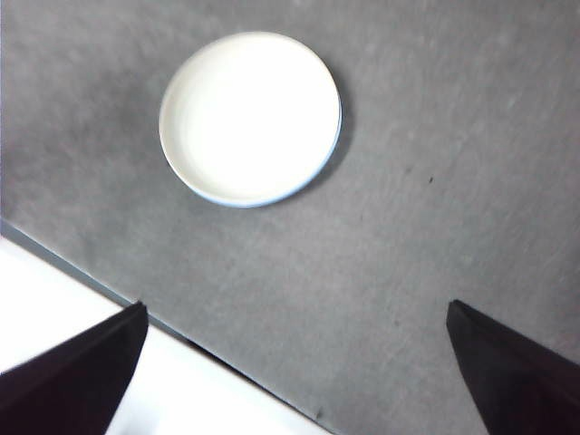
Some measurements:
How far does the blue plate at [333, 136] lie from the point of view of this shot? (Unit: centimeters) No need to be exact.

43 cm

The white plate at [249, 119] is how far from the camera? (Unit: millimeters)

478 mm

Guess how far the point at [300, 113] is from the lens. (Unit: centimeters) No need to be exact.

46 cm

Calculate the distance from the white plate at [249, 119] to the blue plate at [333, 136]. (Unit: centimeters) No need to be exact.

11 cm

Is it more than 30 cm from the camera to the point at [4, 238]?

yes

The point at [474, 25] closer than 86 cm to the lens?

yes

